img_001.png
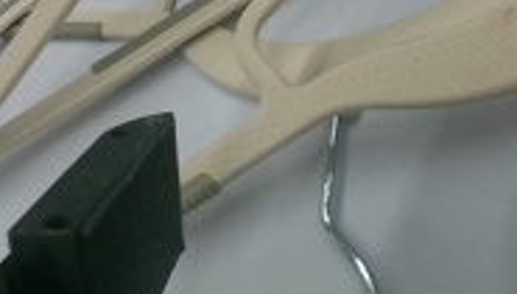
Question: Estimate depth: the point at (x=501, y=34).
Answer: 0.114 m

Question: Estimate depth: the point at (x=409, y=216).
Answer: 0.136 m

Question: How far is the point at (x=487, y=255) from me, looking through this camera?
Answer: 0.122 m

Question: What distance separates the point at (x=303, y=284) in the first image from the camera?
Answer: 0.144 m

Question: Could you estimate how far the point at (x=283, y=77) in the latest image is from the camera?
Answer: 0.168 m

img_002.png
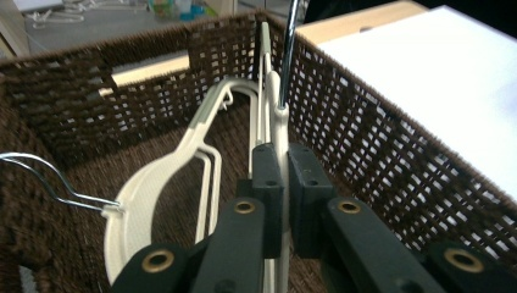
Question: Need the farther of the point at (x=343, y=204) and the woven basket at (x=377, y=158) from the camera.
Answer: the woven basket at (x=377, y=158)

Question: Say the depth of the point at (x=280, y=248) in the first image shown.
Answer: 0.152 m

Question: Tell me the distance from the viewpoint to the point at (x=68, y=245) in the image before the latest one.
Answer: 0.070 m

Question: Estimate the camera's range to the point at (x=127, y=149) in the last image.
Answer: 0.291 m

